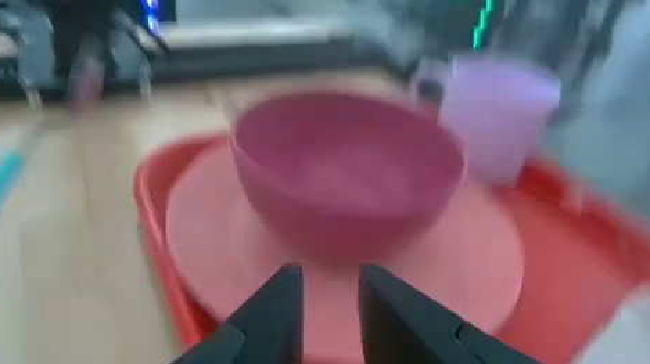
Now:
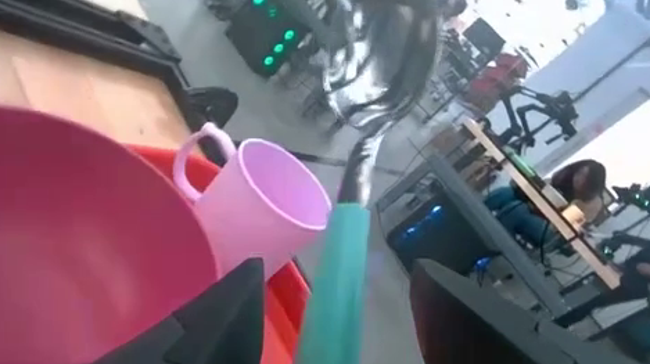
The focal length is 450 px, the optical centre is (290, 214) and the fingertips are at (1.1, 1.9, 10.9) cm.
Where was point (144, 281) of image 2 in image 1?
[410, 173]
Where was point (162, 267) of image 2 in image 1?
[419, 160]
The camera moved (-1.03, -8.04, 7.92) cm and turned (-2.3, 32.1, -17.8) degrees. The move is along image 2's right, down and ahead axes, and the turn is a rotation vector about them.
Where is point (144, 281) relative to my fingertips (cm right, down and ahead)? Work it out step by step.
Match in image 1: (410, 173)
Lens distortion: small
With the camera's turn undone = (410, 173) rotated by (2.3, -32.1, 17.8) degrees = (165, 153)
Disparity in y = 153 − 281 = -128 px
Pixels from centre = 153 − 214 = -61 px
Depth = (focal length × move down − pixels from centre × move ahead) ÷ disparity = (450 × (-8.04) − (-61) × 7.92) ÷ (-128) = (-3618 − (-483.12)) ÷ (-128) = -3134.88 ÷ (-128) = 24.5 cm
Right of the camera = (x − centre x) × depth ÷ focal length = (144 − 290) × 24.5 ÷ 450 = -7.9 cm
Down from the camera = (y − centre y) × depth ÷ focal length = (281 − 214) × 24.5 ÷ 450 = 3.6 cm
Offset = (right, down, depth) − fingertips = (-7.9, 3.6, 24.5) − (1.1, 1.9, 10.9) = (-9.0, 1.7, 13.6) cm
Would closing now pinch that exact spot? no
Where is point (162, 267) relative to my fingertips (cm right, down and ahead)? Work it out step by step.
Match in image 1: (419, 160)
Lens distortion: small
With the camera's turn undone = (419, 160) rotated by (2.3, -32.1, 17.8) degrees = (178, 144)
Disparity in y = 144 − 267 = -123 px
Pixels from centre = 144 − 214 = -70 px
Depth = (focal length × move down − pixels from centre × move ahead) ÷ disparity = (450 × (-8.04) − (-70) × 7.92) ÷ (-123) = (-3618 − (-554.4)) ÷ (-123) = -3063.6 ÷ (-123) = 24.9 cm
Right of the camera = (x − centre x) × depth ÷ focal length = (162 − 290) × 24.9 ÷ 450 = -7.1 cm
Down from the camera = (y − centre y) × depth ÷ focal length = (267 − 214) × 24.9 ÷ 450 = 2.9 cm
Offset = (right, down, depth) − fingertips = (-7.1, 2.9, 24.9) − (1.1, 1.9, 10.9) = (-8.2, 1.0, 14.0) cm
Would closing now pinch that exact spot? no
